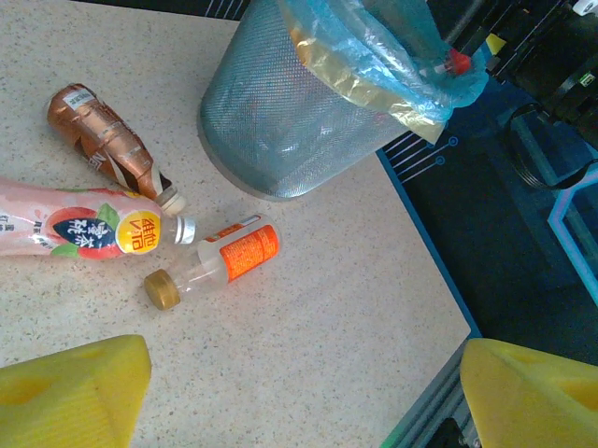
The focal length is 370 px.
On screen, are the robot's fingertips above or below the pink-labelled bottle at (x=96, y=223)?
below
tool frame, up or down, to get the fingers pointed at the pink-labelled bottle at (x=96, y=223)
down
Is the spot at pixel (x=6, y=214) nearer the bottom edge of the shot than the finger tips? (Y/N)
N
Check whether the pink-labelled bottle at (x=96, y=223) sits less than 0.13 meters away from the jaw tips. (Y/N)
N
